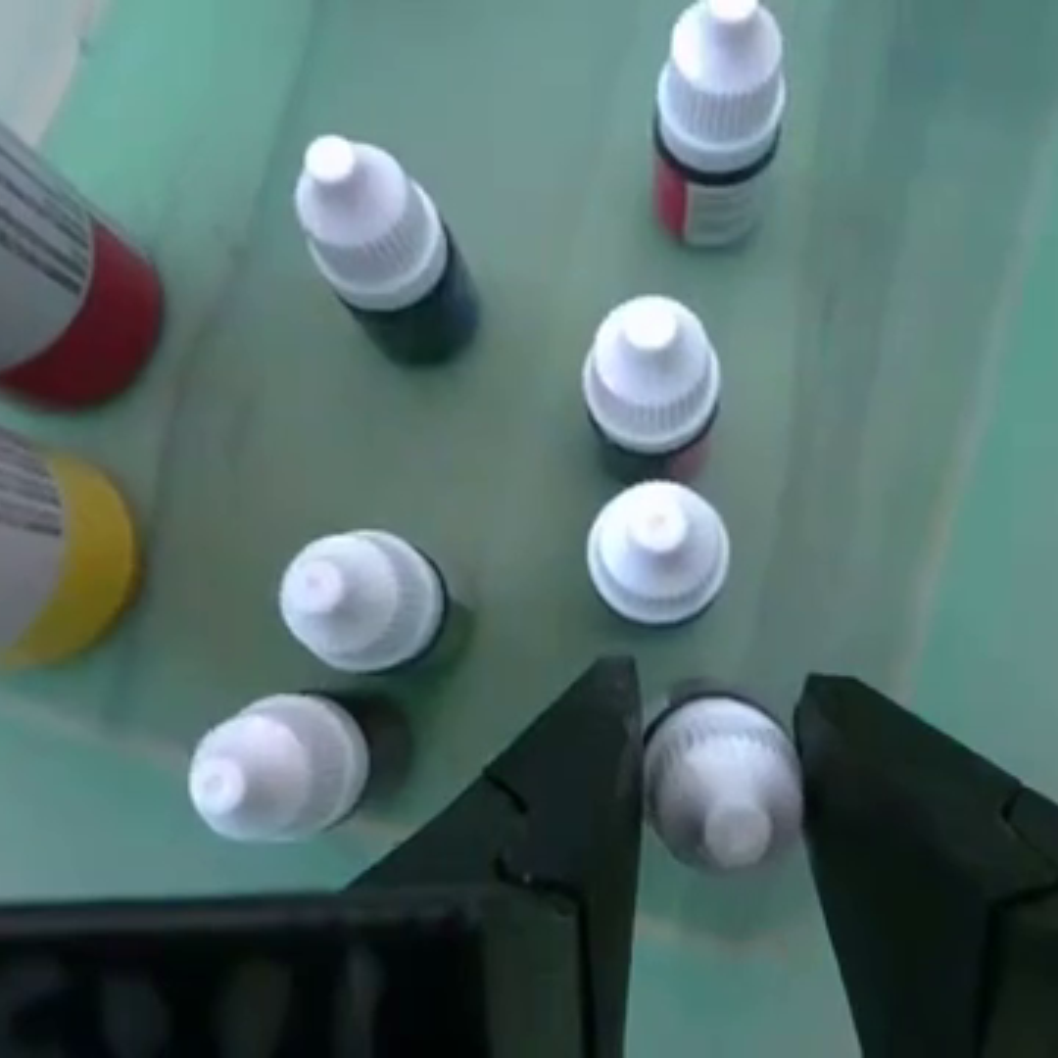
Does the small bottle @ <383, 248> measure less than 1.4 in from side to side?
yes

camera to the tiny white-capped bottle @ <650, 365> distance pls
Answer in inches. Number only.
4.4

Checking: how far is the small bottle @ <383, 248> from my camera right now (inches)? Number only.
4.7

